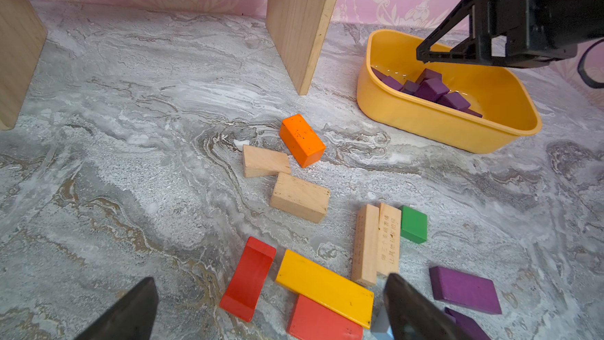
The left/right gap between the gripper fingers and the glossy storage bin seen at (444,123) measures 239 millimetres right.
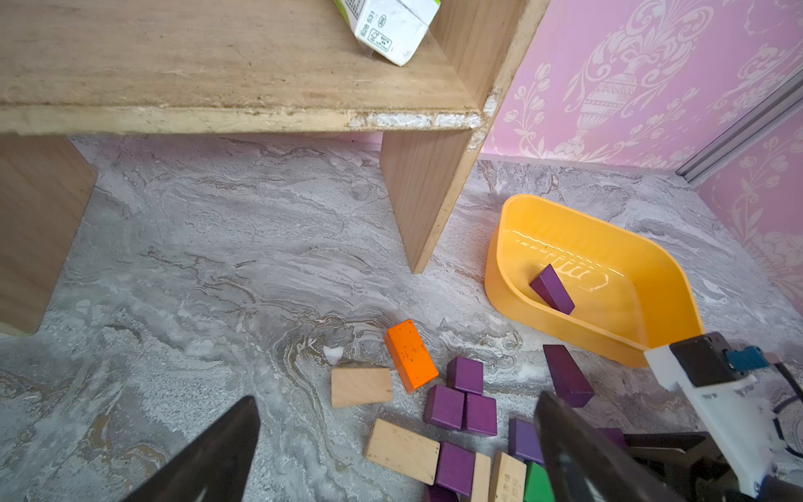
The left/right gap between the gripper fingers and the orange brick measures 13 millimetres right.
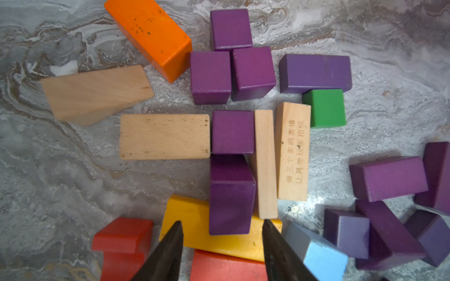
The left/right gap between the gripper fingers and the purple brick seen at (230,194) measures 5 millimetres right.
